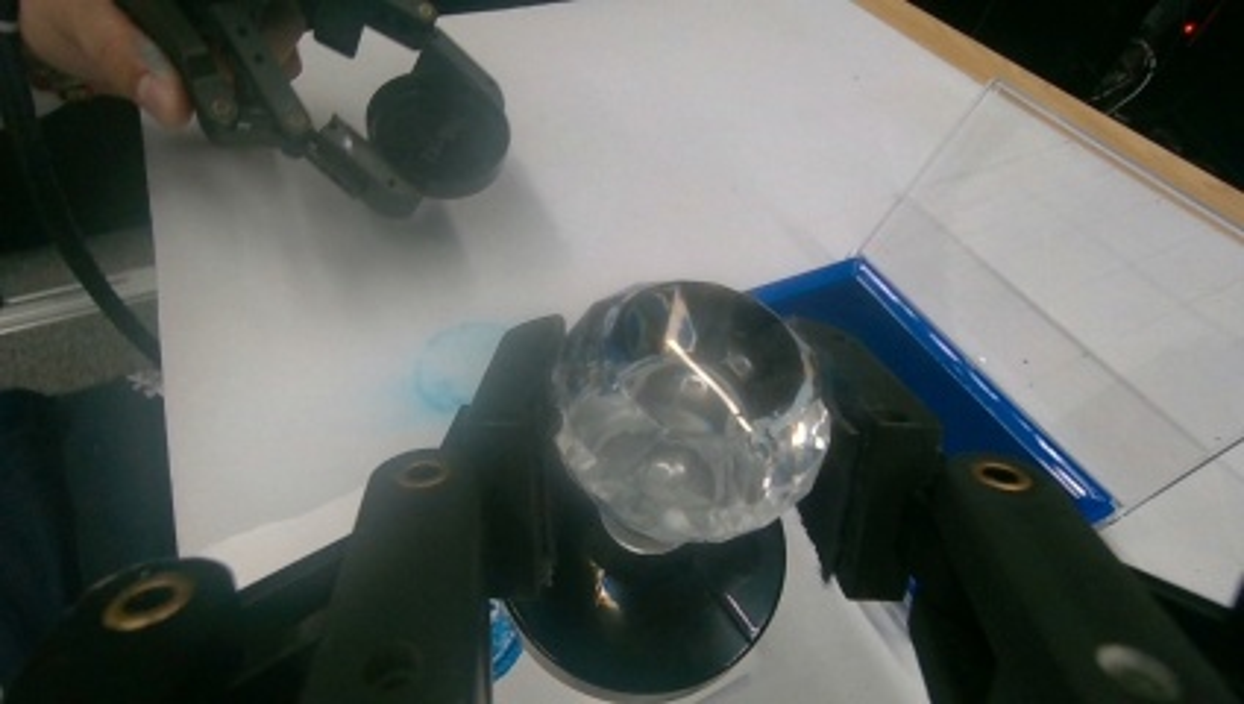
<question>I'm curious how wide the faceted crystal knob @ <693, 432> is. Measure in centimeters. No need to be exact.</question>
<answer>It measures about 3cm.</answer>
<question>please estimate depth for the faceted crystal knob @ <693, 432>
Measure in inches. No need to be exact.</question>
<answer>Roughly 3in.</answer>
